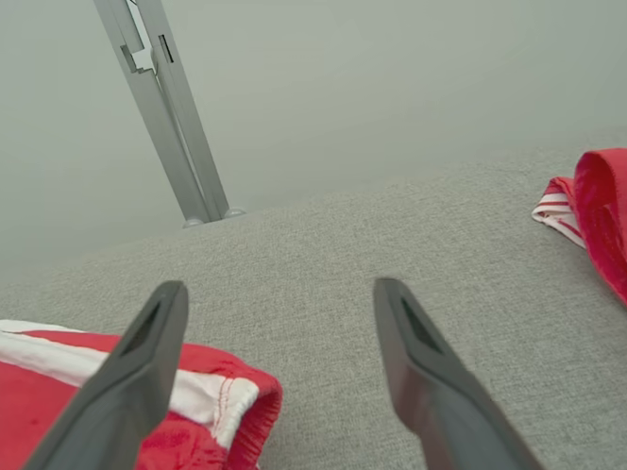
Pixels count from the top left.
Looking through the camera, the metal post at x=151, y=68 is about 61.4 centimetres away.
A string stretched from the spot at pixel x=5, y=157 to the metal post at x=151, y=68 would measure 26.6 centimetres.
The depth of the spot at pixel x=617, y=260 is 24.1 centimetres.
